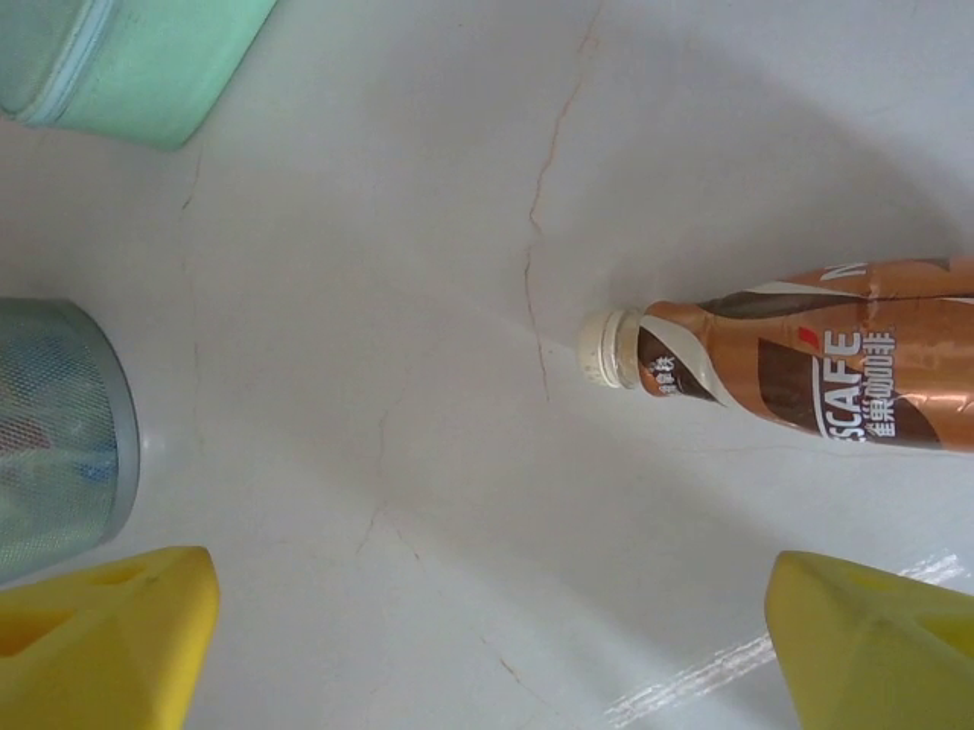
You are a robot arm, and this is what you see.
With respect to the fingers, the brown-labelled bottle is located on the right.
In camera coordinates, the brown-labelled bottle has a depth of 17.3 centimetres.
